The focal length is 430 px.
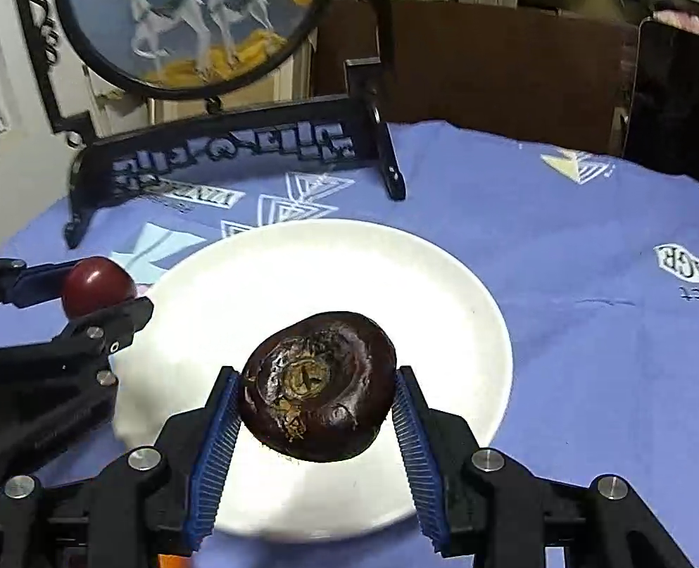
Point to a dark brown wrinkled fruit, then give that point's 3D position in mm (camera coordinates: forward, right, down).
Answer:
(319,384), at (108, -7, 26)

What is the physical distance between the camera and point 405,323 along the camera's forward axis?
305 millimetres

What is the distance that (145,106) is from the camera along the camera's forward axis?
1390mm

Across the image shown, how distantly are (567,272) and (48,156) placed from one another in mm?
1435

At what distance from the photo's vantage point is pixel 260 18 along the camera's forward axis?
1.226 feet

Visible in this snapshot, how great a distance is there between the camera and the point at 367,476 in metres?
0.220

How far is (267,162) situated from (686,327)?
0.465 meters

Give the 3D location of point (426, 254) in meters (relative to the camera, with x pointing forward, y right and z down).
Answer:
(0.326, 0.058, -0.022)

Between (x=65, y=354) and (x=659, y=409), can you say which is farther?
(x=659, y=409)

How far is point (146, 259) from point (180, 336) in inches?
5.28

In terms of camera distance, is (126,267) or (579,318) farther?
(126,267)

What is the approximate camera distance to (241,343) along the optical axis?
0.299 m

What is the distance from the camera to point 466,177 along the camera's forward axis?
1.560 feet

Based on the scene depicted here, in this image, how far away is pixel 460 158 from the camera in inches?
19.95

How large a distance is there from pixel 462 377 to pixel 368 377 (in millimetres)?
168

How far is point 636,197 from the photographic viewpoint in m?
0.423

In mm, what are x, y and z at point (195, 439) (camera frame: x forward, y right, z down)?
(81, -31, 32)

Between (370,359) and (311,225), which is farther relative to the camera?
(311,225)
